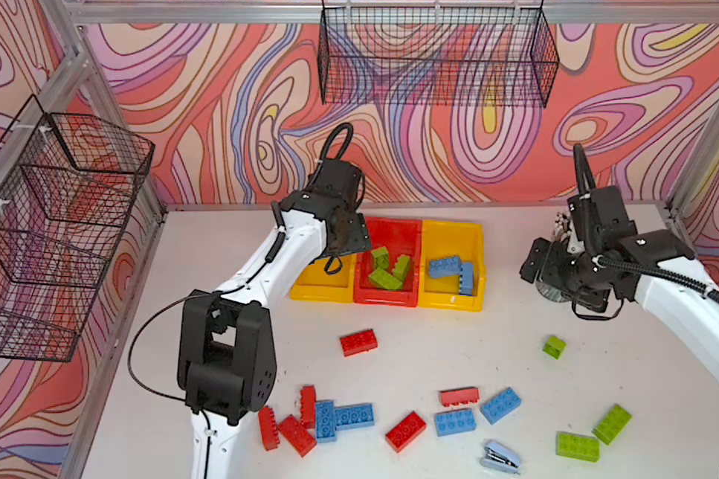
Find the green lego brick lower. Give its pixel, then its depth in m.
(583, 448), 0.867 m
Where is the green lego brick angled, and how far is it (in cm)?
(616, 420), 89.5 cm
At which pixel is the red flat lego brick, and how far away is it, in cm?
(454, 396), 92.5 cm
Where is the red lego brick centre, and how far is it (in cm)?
(410, 428), 89.3 cm
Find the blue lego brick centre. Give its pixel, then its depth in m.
(456, 421), 0.902 m
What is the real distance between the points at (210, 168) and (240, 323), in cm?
73.9
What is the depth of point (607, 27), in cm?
98.6
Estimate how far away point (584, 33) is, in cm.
99.9
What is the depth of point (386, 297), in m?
1.04
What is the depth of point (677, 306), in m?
0.56
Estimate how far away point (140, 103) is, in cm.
107.7
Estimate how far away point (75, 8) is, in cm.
90.6
